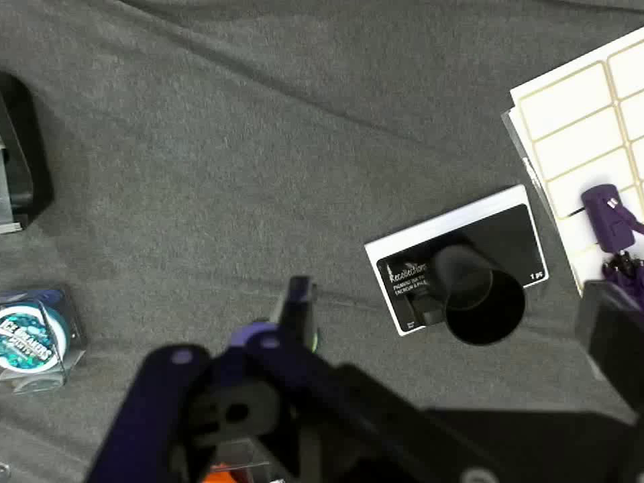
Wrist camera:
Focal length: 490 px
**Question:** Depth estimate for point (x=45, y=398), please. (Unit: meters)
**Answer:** Point (x=45, y=398) sits about 0.622 meters away.

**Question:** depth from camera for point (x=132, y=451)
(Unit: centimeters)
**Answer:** The camera is 8.4 centimeters from point (x=132, y=451).

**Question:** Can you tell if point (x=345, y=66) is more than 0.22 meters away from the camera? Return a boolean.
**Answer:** True

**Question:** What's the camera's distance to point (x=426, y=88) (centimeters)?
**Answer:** About 53.1 centimeters from the camera.

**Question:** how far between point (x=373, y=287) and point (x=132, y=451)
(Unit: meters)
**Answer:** About 0.519 meters.

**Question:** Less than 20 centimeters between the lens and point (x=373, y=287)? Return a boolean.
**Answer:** False

